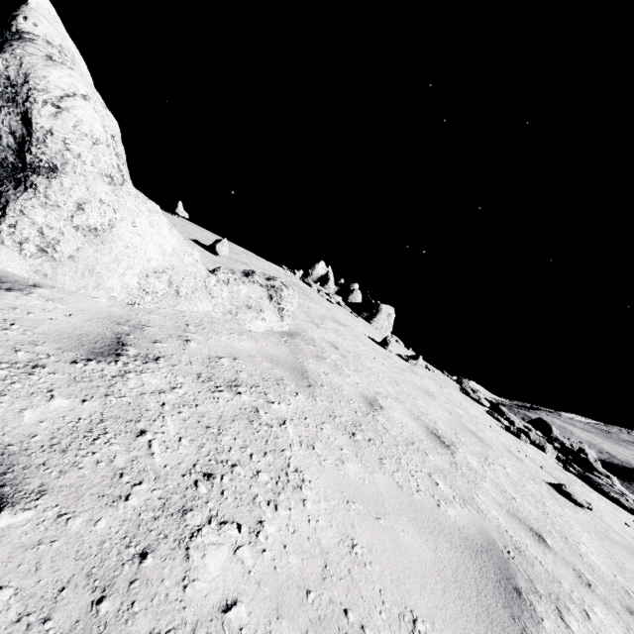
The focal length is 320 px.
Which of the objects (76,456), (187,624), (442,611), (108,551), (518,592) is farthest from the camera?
(518,592)

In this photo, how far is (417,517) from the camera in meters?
2.29

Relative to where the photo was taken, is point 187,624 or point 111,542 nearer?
point 187,624

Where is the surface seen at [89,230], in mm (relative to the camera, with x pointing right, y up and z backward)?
(-2192, 836, -3057)

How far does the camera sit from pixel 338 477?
7.36 feet

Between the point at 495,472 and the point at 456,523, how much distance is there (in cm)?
241

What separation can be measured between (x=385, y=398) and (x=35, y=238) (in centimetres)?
469

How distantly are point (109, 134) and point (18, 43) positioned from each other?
859 millimetres

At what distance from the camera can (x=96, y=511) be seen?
4.02 feet

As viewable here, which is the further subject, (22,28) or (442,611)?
(22,28)

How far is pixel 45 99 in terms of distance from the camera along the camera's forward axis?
272cm

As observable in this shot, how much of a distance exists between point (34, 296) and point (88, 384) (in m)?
1.25

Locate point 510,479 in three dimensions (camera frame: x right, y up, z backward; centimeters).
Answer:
(269, -227, -441)

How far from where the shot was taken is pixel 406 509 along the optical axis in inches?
91.0

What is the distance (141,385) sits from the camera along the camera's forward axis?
6.97ft

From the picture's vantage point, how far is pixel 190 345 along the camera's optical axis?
3152 millimetres

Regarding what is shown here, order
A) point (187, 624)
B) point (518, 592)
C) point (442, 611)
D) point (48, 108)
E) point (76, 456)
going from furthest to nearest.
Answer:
point (48, 108) → point (518, 592) → point (442, 611) → point (76, 456) → point (187, 624)

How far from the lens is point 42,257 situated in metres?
2.84

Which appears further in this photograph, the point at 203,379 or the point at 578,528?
the point at 578,528

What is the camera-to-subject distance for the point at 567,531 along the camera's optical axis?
143 inches

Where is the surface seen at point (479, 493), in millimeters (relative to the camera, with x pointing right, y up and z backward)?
(1706, -1851, -3318)

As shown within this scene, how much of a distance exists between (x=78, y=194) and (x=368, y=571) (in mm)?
3700

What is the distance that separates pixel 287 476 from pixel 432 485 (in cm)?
165
